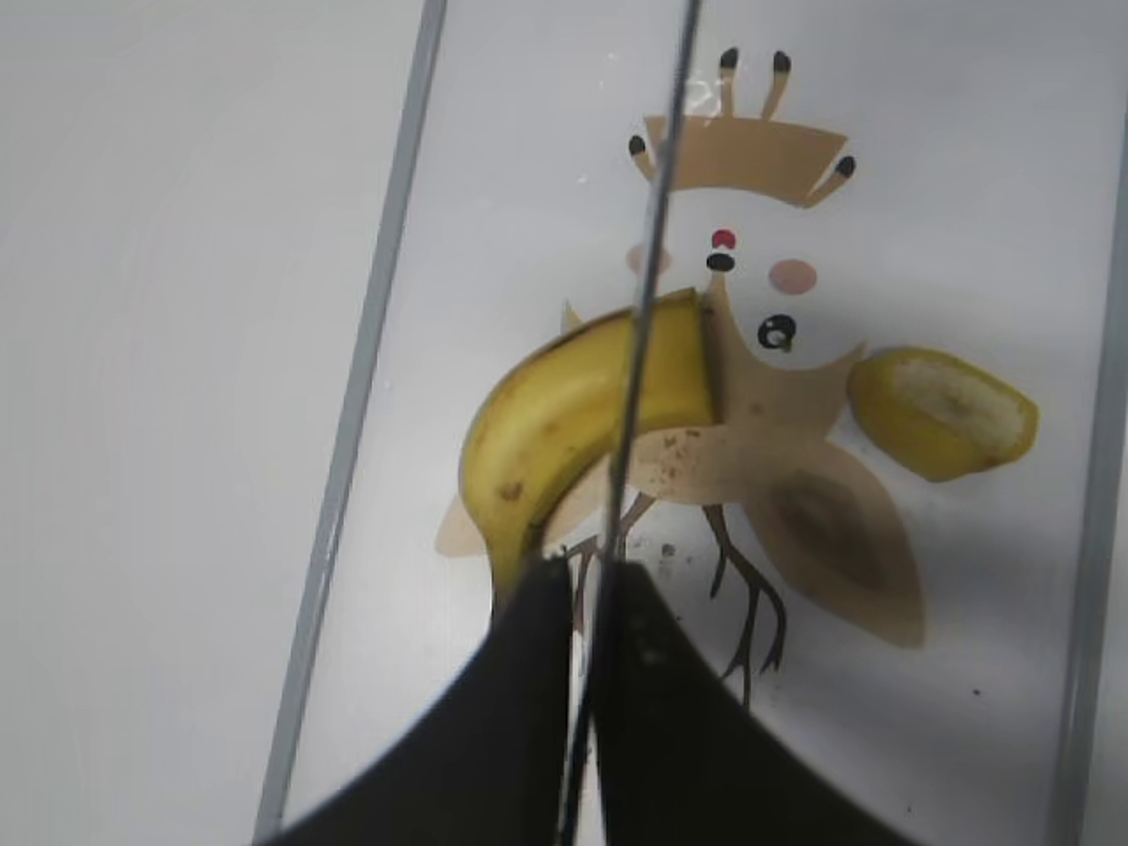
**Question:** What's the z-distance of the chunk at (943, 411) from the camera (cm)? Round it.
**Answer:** 22

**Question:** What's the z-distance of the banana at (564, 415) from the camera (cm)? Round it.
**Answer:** 23

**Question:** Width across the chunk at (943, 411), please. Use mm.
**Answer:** 33

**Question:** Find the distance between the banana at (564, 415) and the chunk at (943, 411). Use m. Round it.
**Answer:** 0.10

